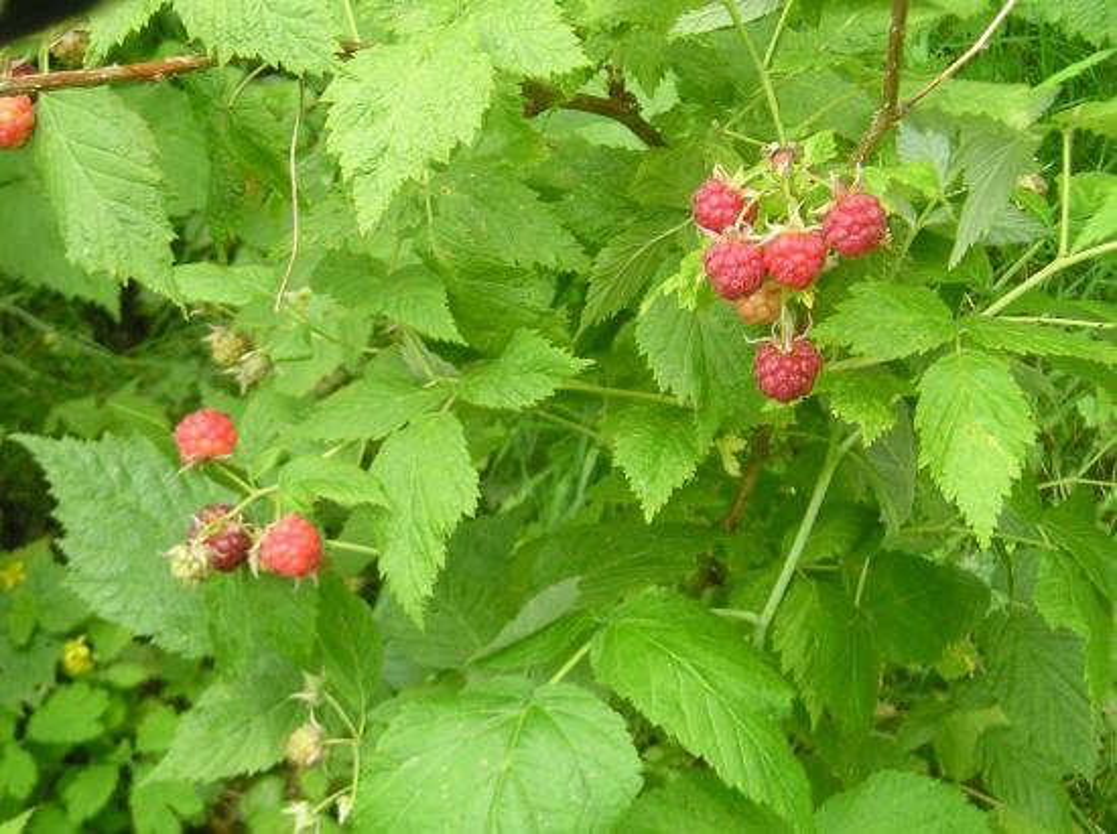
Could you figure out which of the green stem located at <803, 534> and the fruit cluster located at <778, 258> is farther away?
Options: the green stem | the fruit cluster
the green stem
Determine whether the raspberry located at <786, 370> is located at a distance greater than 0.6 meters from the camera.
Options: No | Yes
No
